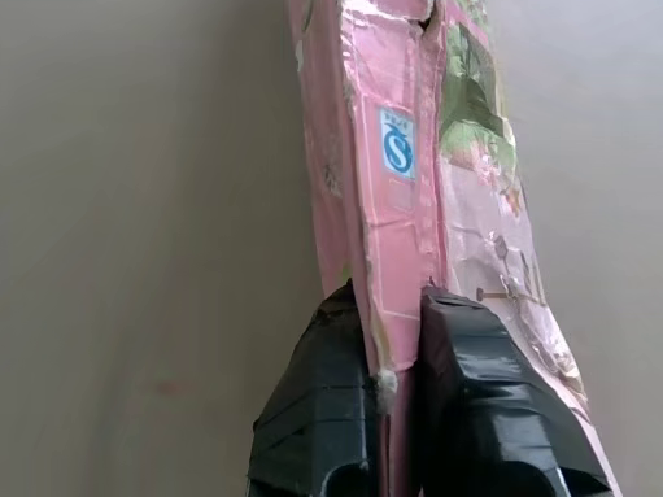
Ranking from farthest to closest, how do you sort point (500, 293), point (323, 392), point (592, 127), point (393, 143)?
point (592, 127) > point (500, 293) > point (393, 143) > point (323, 392)

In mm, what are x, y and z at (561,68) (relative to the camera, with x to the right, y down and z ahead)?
(79, -62, 177)

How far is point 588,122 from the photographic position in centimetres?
16.8

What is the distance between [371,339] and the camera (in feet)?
0.227

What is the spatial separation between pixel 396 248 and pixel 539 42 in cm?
14.1

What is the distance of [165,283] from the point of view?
0.421 ft

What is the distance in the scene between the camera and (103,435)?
11.3cm

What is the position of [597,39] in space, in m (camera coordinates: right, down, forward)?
(0.095, -0.075, 0.184)

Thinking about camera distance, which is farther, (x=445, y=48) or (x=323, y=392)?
(x=445, y=48)

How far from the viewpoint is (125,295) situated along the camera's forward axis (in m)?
0.127

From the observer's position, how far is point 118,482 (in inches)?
4.30

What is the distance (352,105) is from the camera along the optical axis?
8.2cm

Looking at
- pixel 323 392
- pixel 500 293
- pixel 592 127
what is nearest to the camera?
pixel 323 392

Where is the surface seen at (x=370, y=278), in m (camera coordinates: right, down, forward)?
(0.005, 0.004, 0.071)

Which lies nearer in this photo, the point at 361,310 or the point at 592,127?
the point at 361,310

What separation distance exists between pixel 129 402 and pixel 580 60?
7.05 inches

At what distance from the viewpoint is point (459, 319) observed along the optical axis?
2.74 inches

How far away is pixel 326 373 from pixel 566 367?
0.077 m

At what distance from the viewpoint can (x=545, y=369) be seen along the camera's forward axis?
113 mm

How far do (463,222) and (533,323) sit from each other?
0.031 m

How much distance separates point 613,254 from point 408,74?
9.0 cm

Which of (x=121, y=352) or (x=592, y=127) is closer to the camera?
(x=121, y=352)

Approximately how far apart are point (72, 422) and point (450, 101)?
0.112m
